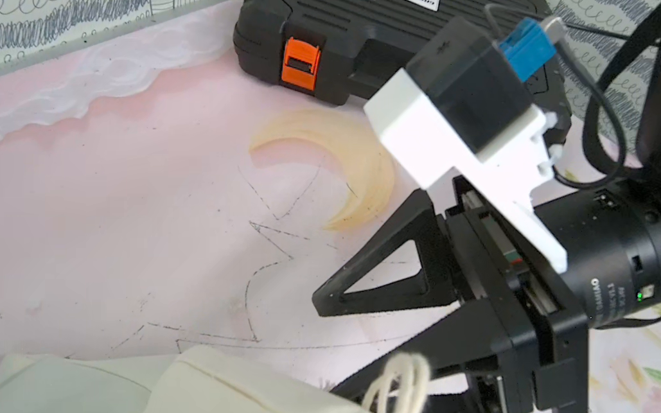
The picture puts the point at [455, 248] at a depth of 19 cm.
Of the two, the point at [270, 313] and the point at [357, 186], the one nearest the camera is the point at [270, 313].
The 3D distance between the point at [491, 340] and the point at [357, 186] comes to 30 cm.
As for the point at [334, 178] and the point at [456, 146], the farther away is the point at [334, 178].
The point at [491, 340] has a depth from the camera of 15 cm.
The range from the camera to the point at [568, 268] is 17 cm.
